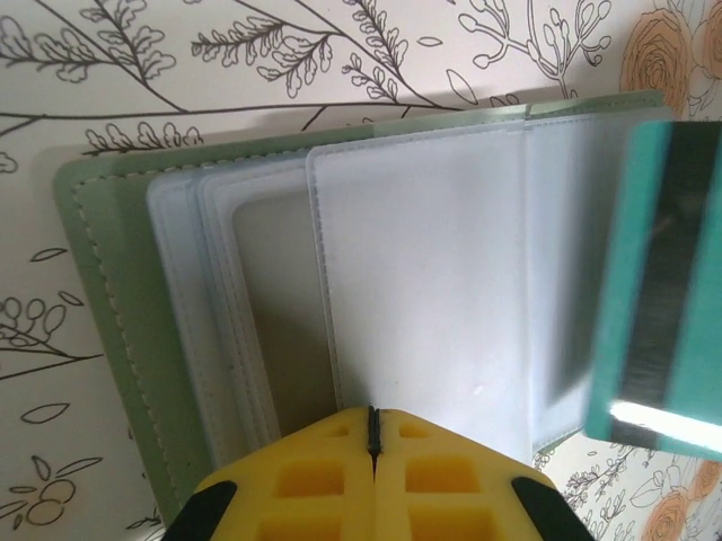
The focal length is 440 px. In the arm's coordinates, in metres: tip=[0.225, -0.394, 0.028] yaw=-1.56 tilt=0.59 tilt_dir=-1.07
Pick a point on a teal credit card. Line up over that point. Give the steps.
Teal credit card: pixel (656, 399)
Going straight down, the gripper lands at: (346, 408)
Error right in the image ≈ 0.070 m
Error up in the image ≈ -0.003 m
Image right, in the arm's axes = (cos(yaw), sin(yaw)) = (cos(-1.56), sin(-1.56)) = (0.011, -1.000)
Image up, in the arm's axes = (-sin(yaw), cos(yaw)) = (1.000, 0.011)
Move = error right × image right + error up × image up = 0.070 × (0.011, -1.000) + (-0.003) × (1.000, 0.011) = (-0.002, -0.070) m
Goal = tip + move = (0.225, -0.394) + (-0.002, -0.070) = (0.223, -0.464) m
Length of the move = √((-0.002)² + (-0.070)²) = 0.070 m
Lined up before the move (within 0.02 m)? 0.070 ≥ 0.02, so no
